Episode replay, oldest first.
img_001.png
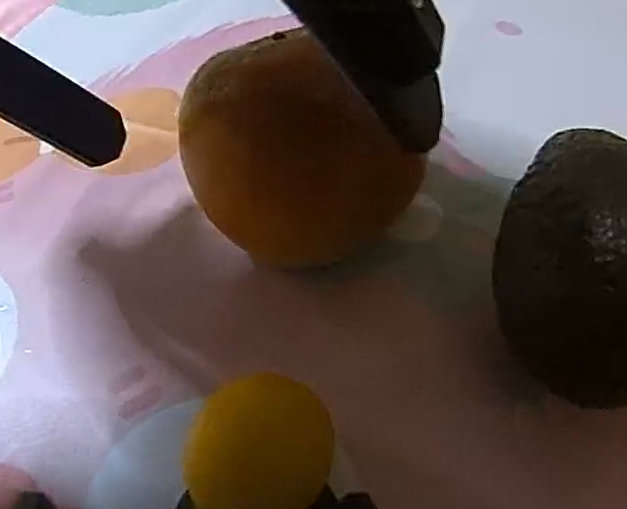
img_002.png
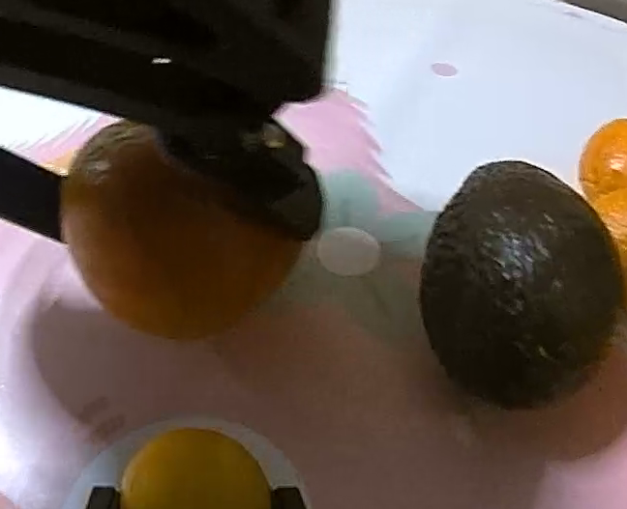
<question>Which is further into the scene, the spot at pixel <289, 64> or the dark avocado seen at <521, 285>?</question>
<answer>The dark avocado seen at <521, 285></answer>
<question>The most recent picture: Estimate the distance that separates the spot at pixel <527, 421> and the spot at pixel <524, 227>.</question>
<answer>Approx. 5.8 centimetres</answer>
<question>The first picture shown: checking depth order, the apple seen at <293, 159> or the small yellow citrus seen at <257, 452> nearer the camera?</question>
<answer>The small yellow citrus</answer>
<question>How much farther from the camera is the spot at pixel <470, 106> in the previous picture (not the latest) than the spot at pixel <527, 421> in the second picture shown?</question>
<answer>5.5 centimetres</answer>
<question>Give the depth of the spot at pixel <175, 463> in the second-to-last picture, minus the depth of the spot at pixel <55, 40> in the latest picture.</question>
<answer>5.1 centimetres</answer>
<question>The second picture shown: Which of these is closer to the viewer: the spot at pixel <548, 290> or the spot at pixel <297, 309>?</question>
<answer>The spot at pixel <548, 290></answer>
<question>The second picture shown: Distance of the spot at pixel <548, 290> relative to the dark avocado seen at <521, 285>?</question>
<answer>Approx. 0.6 centimetres</answer>
